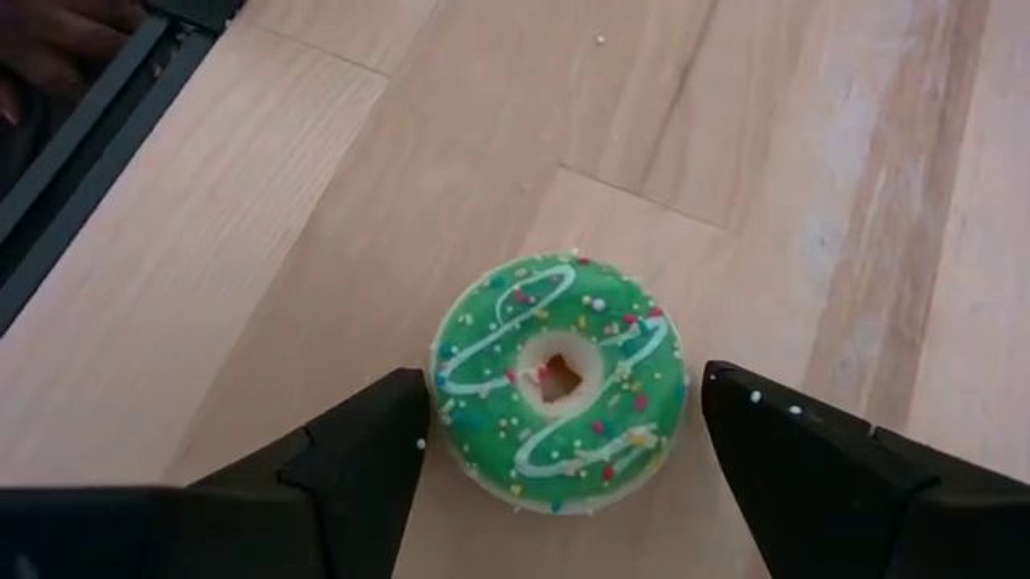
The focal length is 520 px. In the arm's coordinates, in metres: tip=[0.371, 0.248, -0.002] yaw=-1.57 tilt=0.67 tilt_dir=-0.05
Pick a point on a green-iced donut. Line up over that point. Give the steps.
Green-iced donut: at (554, 322)
Going straight down, the gripper lands at: (568, 380)
Error right in the image ~ -0.005 m
Error up in the image ~ 0.007 m
Image right, in the arm's axes = (cos(yaw), sin(yaw)) = (cos(-1.57), sin(-1.57)) = (0.001, -1.000)
Image up, in the arm's axes = (-sin(yaw), cos(yaw)) = (1.000, 0.001)
Move = error right * image right + error up * image up = -0.005 * (0.001, -1.000) + 0.007 * (1.000, 0.001) = (0.007, 0.005) m
Target = tip + move = (0.371, 0.248) + (0.007, 0.005) = (0.378, 0.253) m
Distance to move = sqrt(0.007**2 + 0.005**2) = 0.009 m
Lined up before the move (within 0.02 m)? 0.009 < 0.02, so yes
